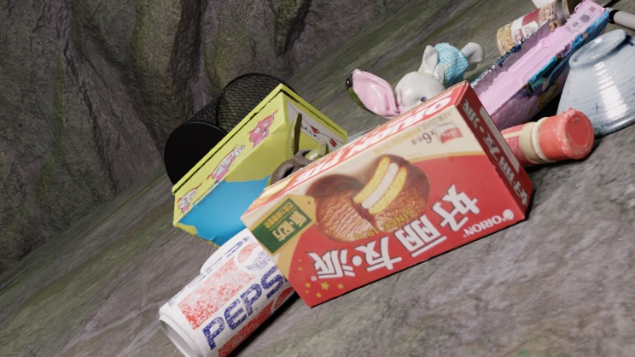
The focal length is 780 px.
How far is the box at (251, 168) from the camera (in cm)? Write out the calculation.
Endpoints: (185, 231), (316, 108)
Actual size ≈ 22.8 cm
Size in pixels = sqrt((316 - 185)^2 + (231 - 108)^2) = 180 px
Depth = focal length * actual size / size in pixels = 780 * 22.8 / 180 = 98.8 cm
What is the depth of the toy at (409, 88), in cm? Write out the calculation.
Endpoints: (348, 94), (483, 50)
Actual size ≈ 19.3 cm
Size in pixels = sqrt((483 - 348)^2 + (94 - 50)^2) = 142 px
Depth = focal length * actual size / size in pixels = 780 * 19.3 / 142 = 106.0 cm
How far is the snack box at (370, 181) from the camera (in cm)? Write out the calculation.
Endpoints: (278, 266), (507, 142)
Actual size ≈ 23.0 cm
Size in pixels = sqrt((507 - 278)^2 + (266 - 142)^2) = 260 px
Depth = focal length * actual size / size in pixels = 780 * 23.0 / 260 = 69.0 cm
